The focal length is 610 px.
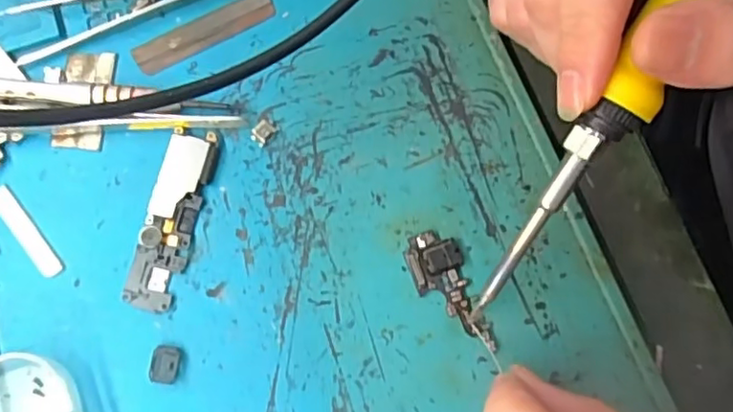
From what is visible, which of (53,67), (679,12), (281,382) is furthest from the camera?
(53,67)

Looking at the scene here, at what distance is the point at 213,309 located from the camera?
0.213 m

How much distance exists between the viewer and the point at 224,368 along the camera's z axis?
0.208 meters

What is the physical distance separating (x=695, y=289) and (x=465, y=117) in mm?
102

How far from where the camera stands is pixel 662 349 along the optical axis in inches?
8.41

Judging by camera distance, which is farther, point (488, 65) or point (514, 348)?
point (488, 65)

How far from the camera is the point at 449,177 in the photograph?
8.92 inches

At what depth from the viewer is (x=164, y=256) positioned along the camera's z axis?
0.708 ft

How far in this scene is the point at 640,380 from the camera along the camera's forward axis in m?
0.208

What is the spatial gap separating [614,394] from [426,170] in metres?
0.101

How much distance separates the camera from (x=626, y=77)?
0.174 meters

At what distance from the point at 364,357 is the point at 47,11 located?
178mm

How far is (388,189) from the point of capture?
0.225 meters

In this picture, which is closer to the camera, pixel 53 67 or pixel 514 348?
pixel 514 348

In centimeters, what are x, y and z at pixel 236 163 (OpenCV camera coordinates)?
(-4.8, -1.6, 22.7)

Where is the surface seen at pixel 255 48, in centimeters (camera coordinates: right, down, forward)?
(-4.4, -6.1, 23.9)

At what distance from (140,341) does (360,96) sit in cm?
11.9

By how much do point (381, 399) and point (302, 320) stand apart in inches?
1.48

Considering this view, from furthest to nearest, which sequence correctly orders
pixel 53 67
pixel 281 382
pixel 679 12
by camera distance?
pixel 53 67 → pixel 281 382 → pixel 679 12

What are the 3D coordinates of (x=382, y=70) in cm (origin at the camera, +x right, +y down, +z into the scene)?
(0.6, -5.2, 23.7)

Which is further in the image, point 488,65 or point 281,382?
point 488,65

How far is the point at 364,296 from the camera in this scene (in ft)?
0.706

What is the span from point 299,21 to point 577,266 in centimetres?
14.1
